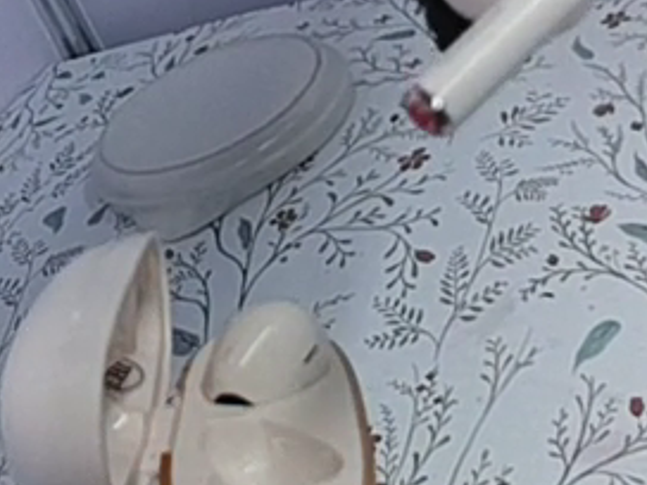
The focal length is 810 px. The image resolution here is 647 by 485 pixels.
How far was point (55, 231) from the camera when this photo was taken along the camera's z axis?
0.509m

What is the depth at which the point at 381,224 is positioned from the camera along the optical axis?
0.397 metres

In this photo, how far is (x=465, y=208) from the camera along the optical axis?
38.2 cm

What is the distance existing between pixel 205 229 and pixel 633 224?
0.759 ft

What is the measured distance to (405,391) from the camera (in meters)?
0.311

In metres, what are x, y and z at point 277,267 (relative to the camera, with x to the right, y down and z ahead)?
(-0.023, 0.012, 0.399)

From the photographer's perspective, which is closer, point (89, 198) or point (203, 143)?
point (203, 143)

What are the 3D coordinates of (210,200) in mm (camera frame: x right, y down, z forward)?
(-64, -23, 456)

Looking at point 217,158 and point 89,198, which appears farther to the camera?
point 89,198

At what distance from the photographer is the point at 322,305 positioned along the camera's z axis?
367mm

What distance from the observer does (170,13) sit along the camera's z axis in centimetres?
78.4

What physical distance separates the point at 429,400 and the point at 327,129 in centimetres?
21.5

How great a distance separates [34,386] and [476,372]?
0.249 metres

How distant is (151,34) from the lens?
81.0cm

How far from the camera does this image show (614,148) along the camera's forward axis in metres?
0.374

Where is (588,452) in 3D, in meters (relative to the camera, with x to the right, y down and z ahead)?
(0.089, 0.072, 0.259)

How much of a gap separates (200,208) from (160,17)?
408 millimetres

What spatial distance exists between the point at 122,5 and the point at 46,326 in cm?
78.1

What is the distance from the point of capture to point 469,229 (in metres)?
0.370

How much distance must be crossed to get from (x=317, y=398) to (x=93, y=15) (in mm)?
802
